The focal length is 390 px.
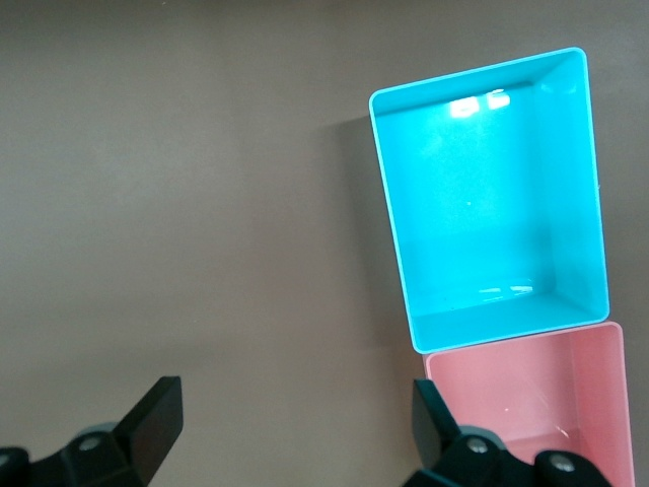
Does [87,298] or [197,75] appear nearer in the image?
[197,75]

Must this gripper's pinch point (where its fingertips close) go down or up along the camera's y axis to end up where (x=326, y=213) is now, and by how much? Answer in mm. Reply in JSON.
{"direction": "up", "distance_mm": 105}

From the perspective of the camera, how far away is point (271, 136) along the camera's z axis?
54.7 cm

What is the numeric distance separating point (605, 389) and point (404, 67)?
20.11 inches

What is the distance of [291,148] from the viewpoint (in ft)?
1.800

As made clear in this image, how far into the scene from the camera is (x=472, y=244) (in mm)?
564

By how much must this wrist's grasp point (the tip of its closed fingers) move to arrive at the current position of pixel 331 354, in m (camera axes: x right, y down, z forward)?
(0.017, 0.106, 0.430)

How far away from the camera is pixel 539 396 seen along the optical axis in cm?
59.3

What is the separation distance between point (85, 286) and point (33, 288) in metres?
0.082

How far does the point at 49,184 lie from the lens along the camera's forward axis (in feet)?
1.867

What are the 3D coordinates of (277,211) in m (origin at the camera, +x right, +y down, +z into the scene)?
(-0.071, -0.048, 0.563)

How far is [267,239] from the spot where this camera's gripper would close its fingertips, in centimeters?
41.9

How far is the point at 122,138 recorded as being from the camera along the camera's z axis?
1.820 feet

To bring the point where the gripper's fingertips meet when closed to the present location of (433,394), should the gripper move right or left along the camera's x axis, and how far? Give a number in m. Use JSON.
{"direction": "right", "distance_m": 0.047}

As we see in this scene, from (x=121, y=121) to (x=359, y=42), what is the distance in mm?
350

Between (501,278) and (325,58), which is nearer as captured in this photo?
(325,58)

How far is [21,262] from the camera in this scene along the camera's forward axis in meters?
0.589

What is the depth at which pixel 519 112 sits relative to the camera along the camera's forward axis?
1.740 feet

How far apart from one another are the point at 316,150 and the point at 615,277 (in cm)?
46.4

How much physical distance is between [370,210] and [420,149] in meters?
0.108

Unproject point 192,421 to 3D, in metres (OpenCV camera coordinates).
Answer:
(-0.214, 0.281, 0.620)

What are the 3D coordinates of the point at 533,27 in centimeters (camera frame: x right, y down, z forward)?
(27.3, -28.6, 51.2)

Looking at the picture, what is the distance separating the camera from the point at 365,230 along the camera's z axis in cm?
56.3

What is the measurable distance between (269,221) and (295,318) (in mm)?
149

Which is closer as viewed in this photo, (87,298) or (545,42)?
(545,42)
